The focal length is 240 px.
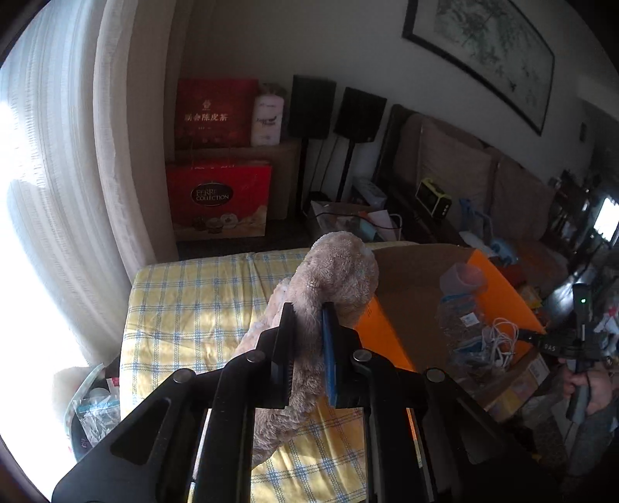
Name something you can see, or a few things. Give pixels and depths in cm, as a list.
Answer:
- orange cardboard box (391, 336): 22.0 cm
- yellow checked tablecloth (185, 309): 30.2 cm
- fuzzy pink-beige plush (336, 266): 12.6 cm

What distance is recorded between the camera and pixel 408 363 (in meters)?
0.192

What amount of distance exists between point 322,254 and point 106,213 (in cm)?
39.5

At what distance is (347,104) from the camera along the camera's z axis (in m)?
0.838

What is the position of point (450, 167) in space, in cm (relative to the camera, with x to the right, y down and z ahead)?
(68.1, -39.1, 93.8)

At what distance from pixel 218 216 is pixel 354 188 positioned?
0.771 meters

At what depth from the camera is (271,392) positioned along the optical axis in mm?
65

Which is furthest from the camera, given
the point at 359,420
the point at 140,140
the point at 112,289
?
the point at 112,289

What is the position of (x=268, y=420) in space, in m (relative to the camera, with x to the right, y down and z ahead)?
(-0.019, 0.084, 0.095)

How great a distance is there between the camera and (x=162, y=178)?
0.432 metres

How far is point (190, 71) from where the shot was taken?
0.662 metres

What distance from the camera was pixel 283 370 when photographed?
0.071 meters

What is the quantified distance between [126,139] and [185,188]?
1.066ft

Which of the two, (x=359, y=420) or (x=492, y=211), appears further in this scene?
(x=492, y=211)

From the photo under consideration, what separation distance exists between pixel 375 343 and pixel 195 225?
59.5 cm

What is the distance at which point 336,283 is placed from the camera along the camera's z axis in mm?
123

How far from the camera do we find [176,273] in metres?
0.351

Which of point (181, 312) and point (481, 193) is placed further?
point (481, 193)
